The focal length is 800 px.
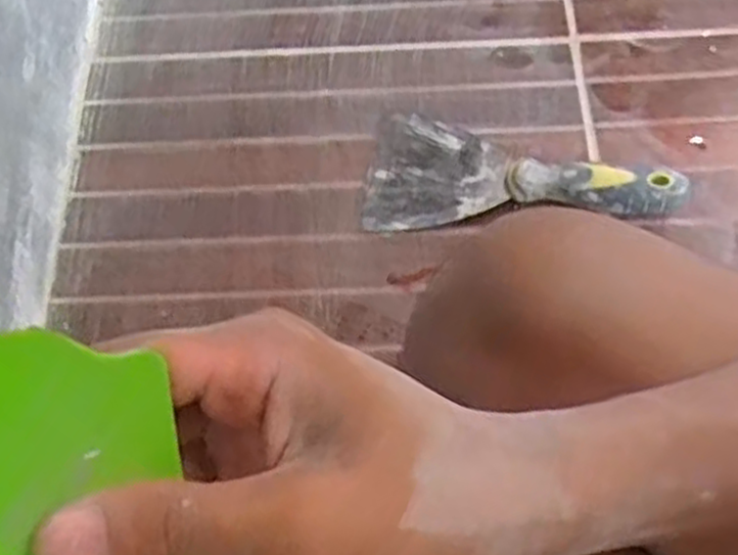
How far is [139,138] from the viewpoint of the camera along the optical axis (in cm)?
57.0

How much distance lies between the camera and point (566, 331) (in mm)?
289

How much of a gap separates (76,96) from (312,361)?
1.494 feet

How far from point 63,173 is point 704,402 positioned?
0.460m

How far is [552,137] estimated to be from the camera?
0.548 metres

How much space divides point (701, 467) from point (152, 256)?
386mm

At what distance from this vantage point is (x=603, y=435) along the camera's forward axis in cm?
21.3

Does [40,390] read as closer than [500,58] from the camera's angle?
Yes

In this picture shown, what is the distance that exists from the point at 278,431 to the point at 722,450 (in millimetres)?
123

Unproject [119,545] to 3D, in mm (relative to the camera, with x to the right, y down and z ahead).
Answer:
(-54, 58, 174)

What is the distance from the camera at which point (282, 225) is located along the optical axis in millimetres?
527

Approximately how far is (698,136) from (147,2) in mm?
428

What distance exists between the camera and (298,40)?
61.1 centimetres

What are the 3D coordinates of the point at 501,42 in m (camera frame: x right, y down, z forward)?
(0.099, -0.175, 0.597)

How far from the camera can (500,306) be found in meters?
0.297

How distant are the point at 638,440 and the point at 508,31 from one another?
1.481 feet

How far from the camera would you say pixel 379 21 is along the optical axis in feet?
2.004

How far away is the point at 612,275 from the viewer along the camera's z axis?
289mm

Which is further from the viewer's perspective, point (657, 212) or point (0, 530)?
point (657, 212)

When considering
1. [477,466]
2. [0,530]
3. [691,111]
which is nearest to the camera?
[0,530]

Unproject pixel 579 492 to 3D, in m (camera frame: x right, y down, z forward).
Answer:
(0.054, 0.055, 0.205)

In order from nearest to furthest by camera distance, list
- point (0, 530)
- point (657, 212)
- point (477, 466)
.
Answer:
point (0, 530) → point (477, 466) → point (657, 212)

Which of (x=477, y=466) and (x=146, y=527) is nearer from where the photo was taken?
(x=146, y=527)
